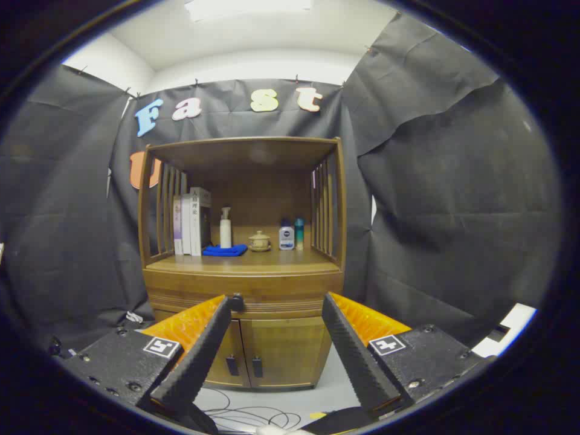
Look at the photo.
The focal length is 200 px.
(1) Tell me if the countertop @ [271, 261] is farther away than the dark knob @ [236, 301].
A: No
B: Yes
Solution: B
(2) Need to know the nearer one: the point at [252, 207] or the cabinet @ [244, 260].
A: the point at [252, 207]
B: the cabinet @ [244, 260]
Solution: B
(3) how far apart the point at [306, 243] and the dark knob @ [236, 301]
A: 19.8 in
B: 11.9 in
Solution: A
(4) How much further from the camera does the point at [252, 80] appear to be than the point at [235, 326]?
A: 25.9 in
B: 15.1 in
Solution: A
(5) What depth does the camera see the point at [306, 243] at?
A: 155.8 in
B: 73.0 in
C: 34.2 in
Solution: C
(6) Report the depth value at the point at [178, 185].
A: 25.3 in
B: 40.6 in
Solution: A
